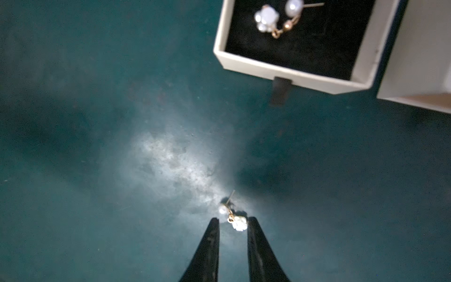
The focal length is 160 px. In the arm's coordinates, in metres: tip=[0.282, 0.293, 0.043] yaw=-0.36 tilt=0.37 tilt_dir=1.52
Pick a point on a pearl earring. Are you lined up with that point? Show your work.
Pearl earring: at (266, 16)
Where the gripper would land: (237, 201)
Gap right in the image ≈ 0.016 m
Gap up in the image ≈ 0.114 m
Image right, in the arm's axes = (cos(yaw), sin(yaw)) = (cos(-0.36), sin(-0.36)) = (0.936, -0.352)
Image up, in the arm's axes = (-sin(yaw), cos(yaw)) = (0.352, 0.936)
Move = gap right × image right + gap up × image up = 0.016 × (0.936, -0.352) + 0.114 × (0.352, 0.936) = (0.055, 0.101) m
Target = tip + move = (0.282, 0.293) + (0.055, 0.101) = (0.337, 0.394) m
Distance to move = √(0.055² + 0.101²) = 0.115 m
Lined up (within 0.02 m)? 0.115 ≥ 0.02, so no
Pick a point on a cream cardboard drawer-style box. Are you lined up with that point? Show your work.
Cream cardboard drawer-style box: at (235, 63)
Where the gripper would land: (237, 201)
Gap right in the image ≈ -0.001 m
Gap up in the image ≈ 0.091 m
Image right, in the arm's axes = (cos(yaw), sin(yaw)) = (cos(-0.36), sin(-0.36)) = (0.936, -0.352)
Image up, in the arm's axes = (-sin(yaw), cos(yaw)) = (0.352, 0.936)
Move = gap right × image right + gap up × image up = -0.001 × (0.936, -0.352) + 0.091 × (0.352, 0.936) = (0.031, 0.086) m
Target = tip + move = (0.282, 0.293) + (0.031, 0.086) = (0.313, 0.379) m
Distance to move = √(0.031² + 0.086²) = 0.091 m
Lined up (within 0.02 m)? 0.091 ≥ 0.02, so no
